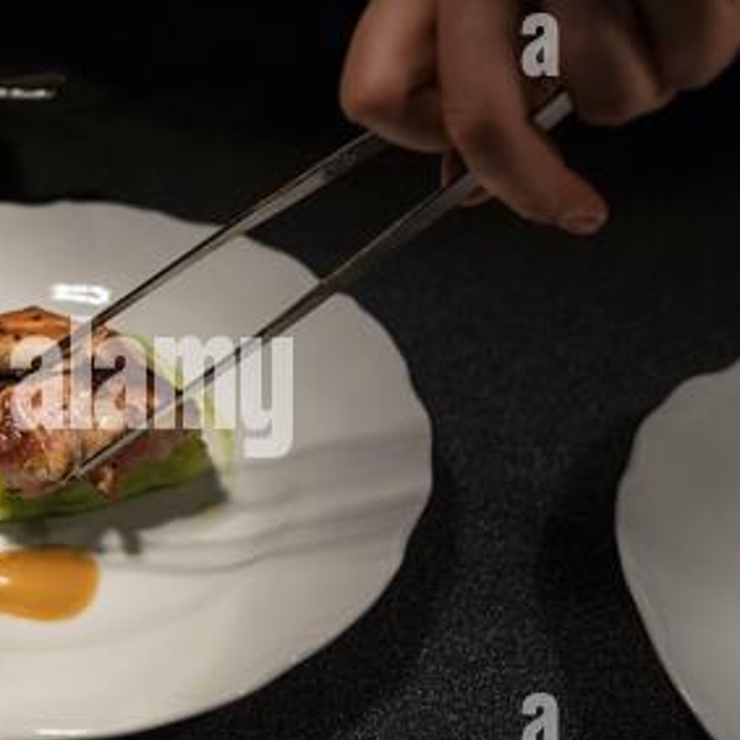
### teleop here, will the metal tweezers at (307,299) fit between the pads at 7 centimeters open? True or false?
true

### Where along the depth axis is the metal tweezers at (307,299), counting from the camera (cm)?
63.3 centimeters

